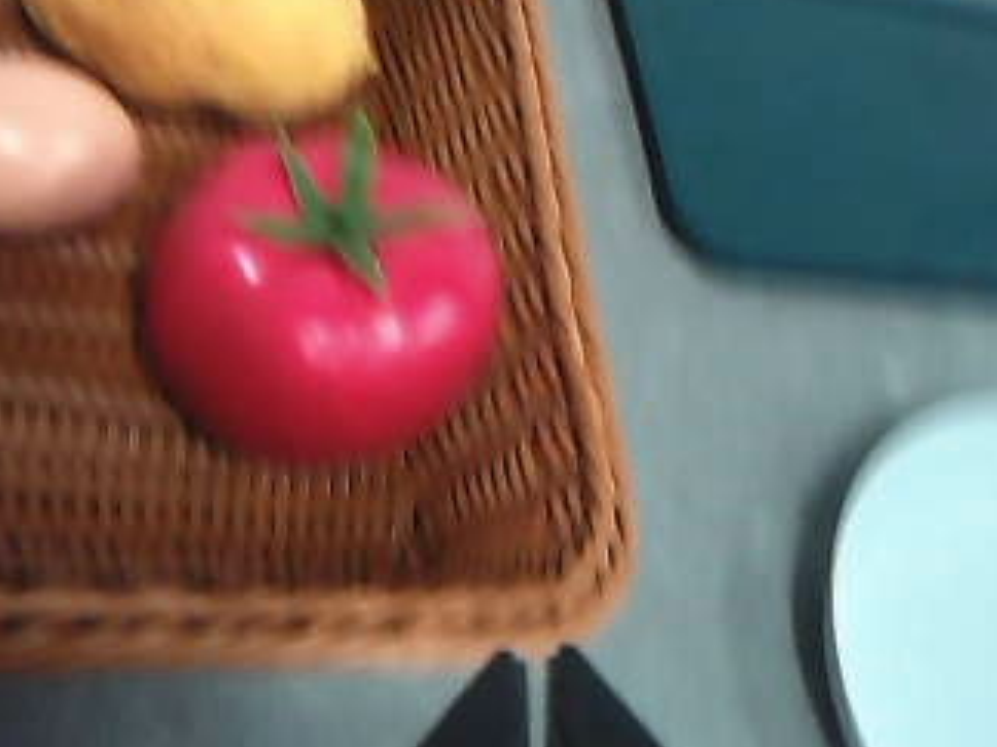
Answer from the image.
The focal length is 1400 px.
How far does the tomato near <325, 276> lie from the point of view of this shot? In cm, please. 30.4 centimeters.
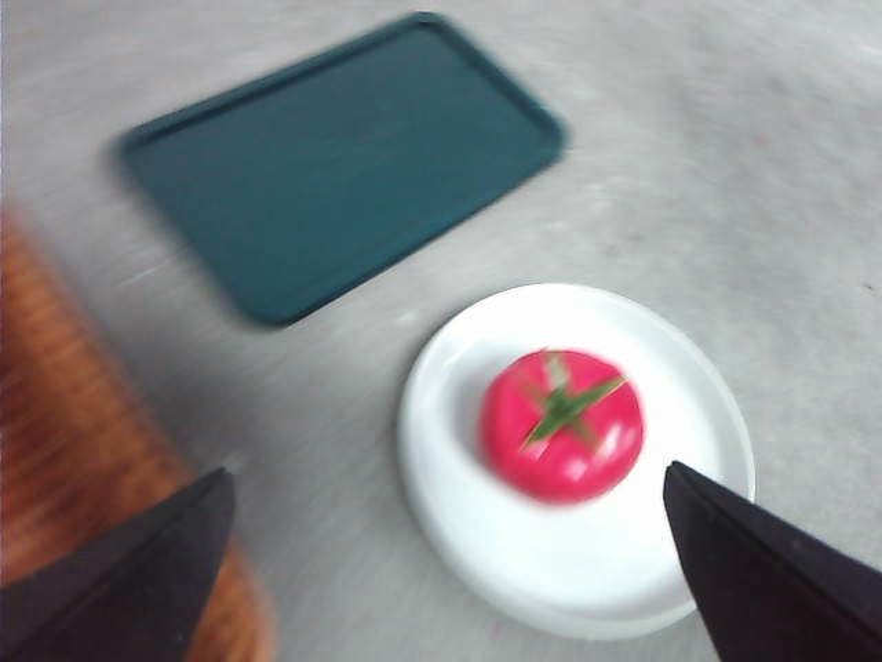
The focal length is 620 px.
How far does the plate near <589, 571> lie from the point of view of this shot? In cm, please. 31.3 centimeters.
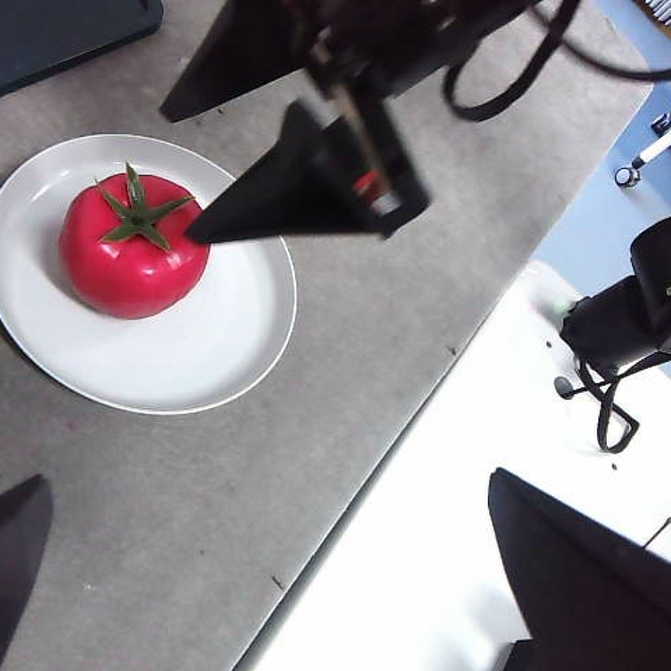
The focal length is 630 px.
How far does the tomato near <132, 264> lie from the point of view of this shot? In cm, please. 33.1 centimeters.
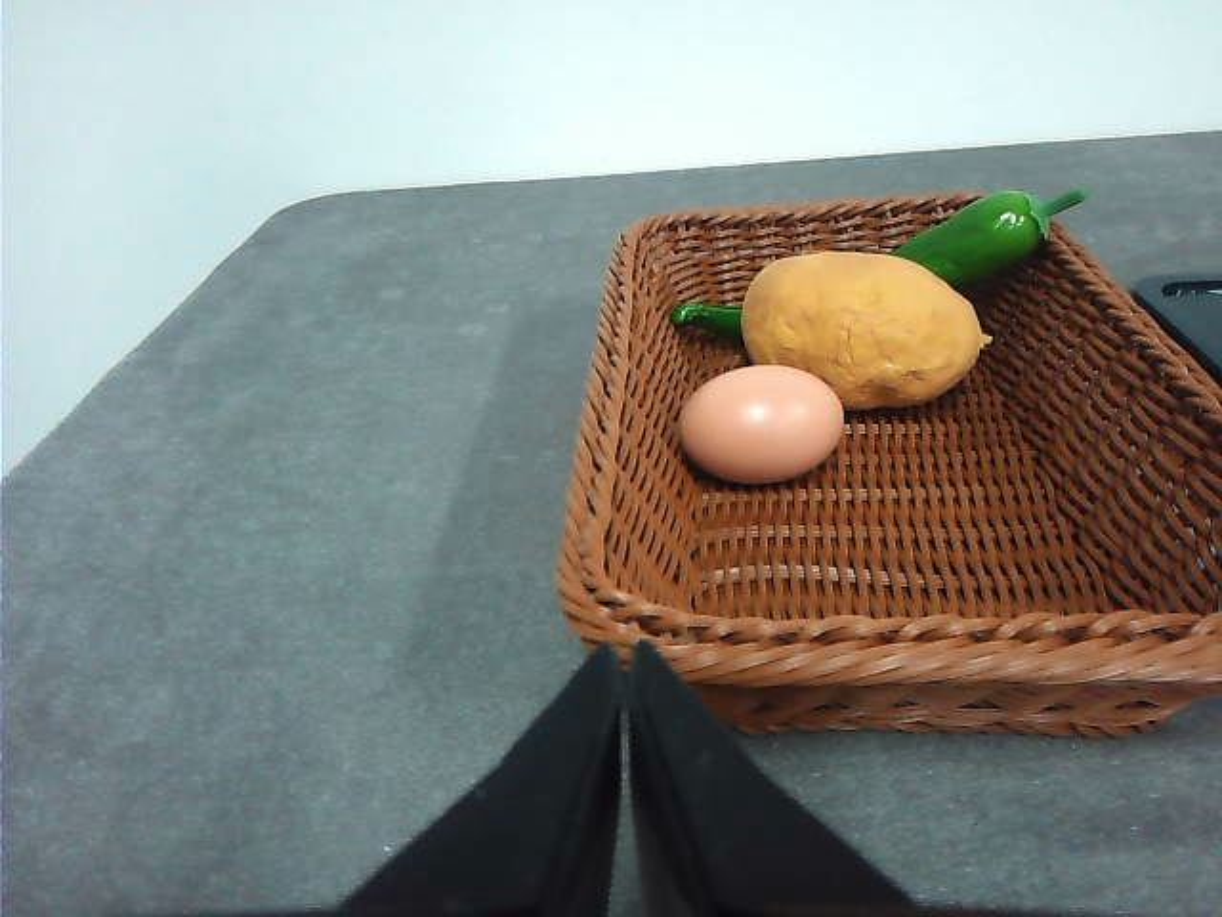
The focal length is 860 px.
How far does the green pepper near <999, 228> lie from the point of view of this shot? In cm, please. 36.2 centimeters.
